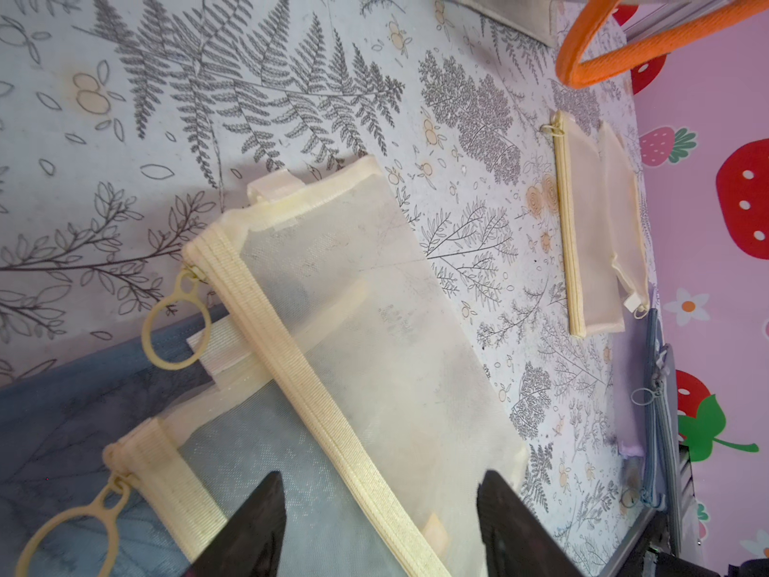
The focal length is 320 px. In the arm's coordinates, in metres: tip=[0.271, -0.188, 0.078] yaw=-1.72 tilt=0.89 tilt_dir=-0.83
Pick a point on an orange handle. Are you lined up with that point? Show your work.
Orange handle: pixel (579, 75)
Going straight down, the gripper lands at: (297, 439)
Offset right in the image ≈ 0.163 m
Offset up in the image ≈ 0.215 m
Image right, in the arm's axes = (cos(yaw), sin(yaw)) = (cos(-1.72), sin(-1.72)) = (-0.149, -0.989)
Image up, in the arm's axes = (-sin(yaw), cos(yaw)) = (0.989, -0.149)
Move = offset right × image right + offset up × image up = 0.163 × (-0.149, -0.989) + 0.215 × (0.989, -0.149) = (0.188, -0.193) m
New position = tip + move = (0.271, -0.188) + (0.188, -0.193) = (0.459, -0.381) m
Length of the move = √(0.188² + (-0.193)²) = 0.269 m
Lined up (within 0.02 m)? 0.269 ≥ 0.02, so no
